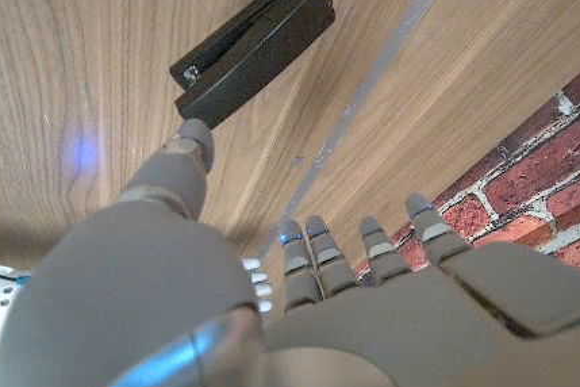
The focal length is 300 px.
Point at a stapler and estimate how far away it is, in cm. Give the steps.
Location: (252, 45)
Opposite edges: (232, 18), (278, 75)
Apparent size = sqrt((278 - 232)^2 + (75 - 18)^2) = 73 px
True size ≈ 5.7 cm
Depth = focal length * true size / apparent size = 300 * 5.7 / 73 = 23.4 cm
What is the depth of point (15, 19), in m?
0.23
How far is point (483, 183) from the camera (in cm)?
48.8
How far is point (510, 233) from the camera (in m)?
0.46
